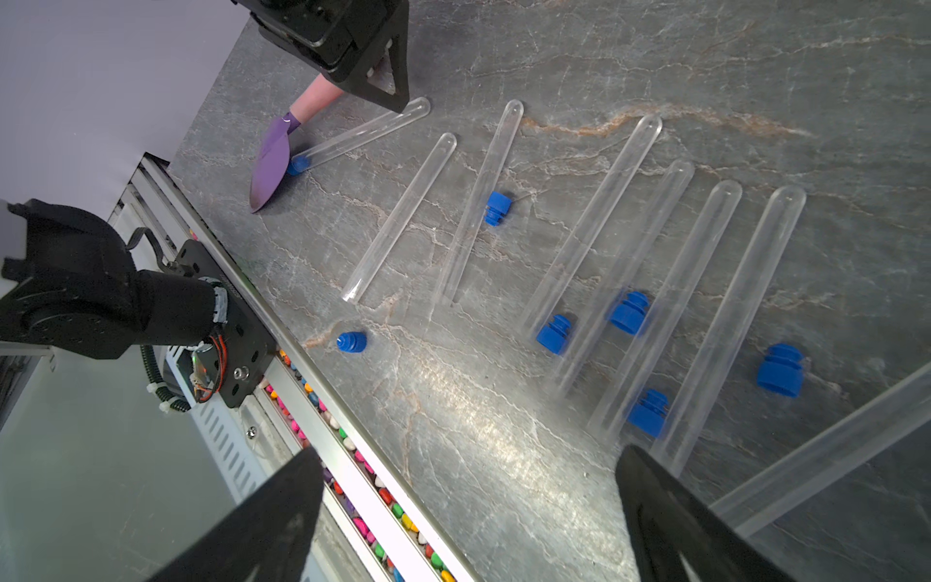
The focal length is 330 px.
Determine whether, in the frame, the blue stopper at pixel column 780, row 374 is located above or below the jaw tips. above
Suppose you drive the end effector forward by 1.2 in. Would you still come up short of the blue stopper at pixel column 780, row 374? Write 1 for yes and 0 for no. 1
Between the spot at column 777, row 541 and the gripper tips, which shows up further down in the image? the spot at column 777, row 541
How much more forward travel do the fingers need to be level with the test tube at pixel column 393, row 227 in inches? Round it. 8
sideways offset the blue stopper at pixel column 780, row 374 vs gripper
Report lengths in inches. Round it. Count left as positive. -6
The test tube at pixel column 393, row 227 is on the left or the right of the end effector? left
